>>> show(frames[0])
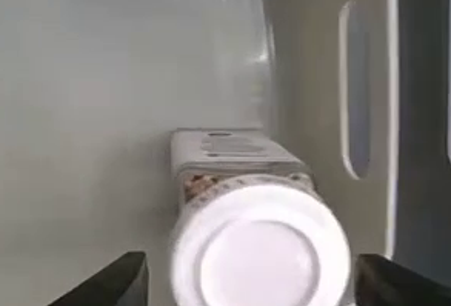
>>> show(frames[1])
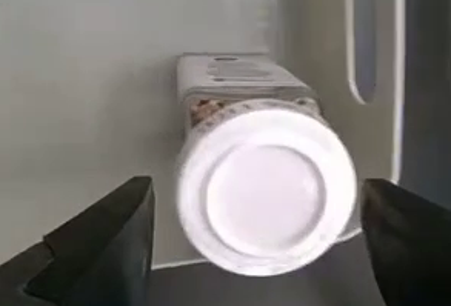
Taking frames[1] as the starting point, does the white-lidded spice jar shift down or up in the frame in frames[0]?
down
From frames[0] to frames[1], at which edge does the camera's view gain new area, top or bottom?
bottom
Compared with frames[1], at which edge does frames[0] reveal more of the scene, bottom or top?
top
